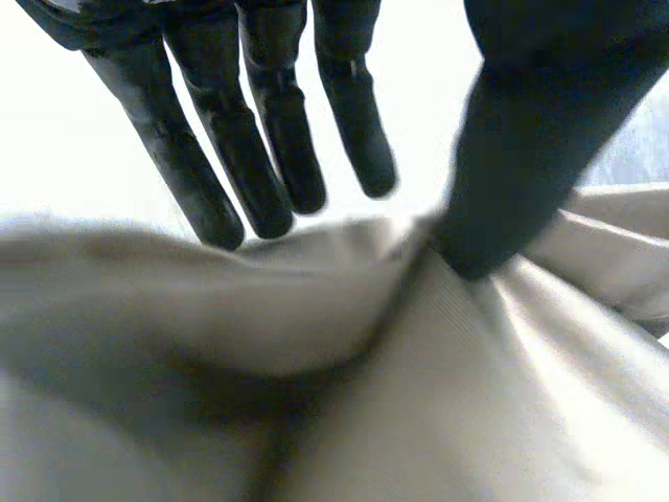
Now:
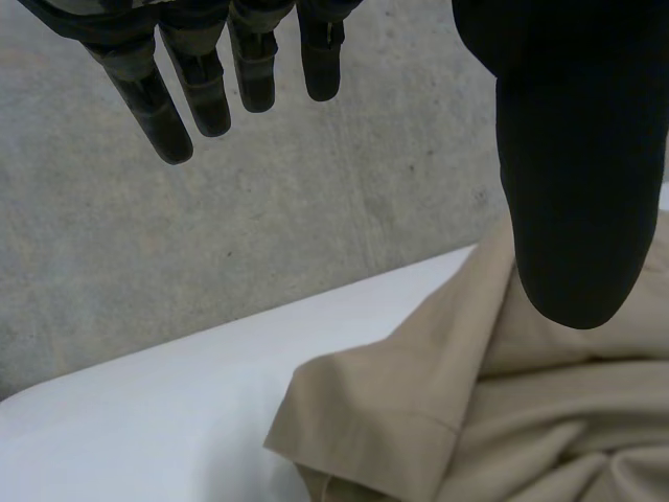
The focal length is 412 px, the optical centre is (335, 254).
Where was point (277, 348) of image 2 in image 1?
out of view
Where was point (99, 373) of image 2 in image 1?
out of view
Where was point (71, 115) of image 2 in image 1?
out of view
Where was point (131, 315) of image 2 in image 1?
out of view
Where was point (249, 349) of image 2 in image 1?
out of view
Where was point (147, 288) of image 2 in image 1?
out of view
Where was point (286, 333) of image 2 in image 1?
out of view
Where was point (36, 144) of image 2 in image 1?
out of view
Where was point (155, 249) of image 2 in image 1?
out of view
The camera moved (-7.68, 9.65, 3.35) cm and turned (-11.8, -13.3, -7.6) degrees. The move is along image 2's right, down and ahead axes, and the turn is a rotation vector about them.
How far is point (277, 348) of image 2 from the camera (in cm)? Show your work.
In image 1: out of view, so can't triangulate
Estimated depth ≈ 50.5 cm
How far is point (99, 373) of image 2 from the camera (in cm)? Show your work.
In image 1: out of view, so can't triangulate
Estimated depth ≈ 54.8 cm
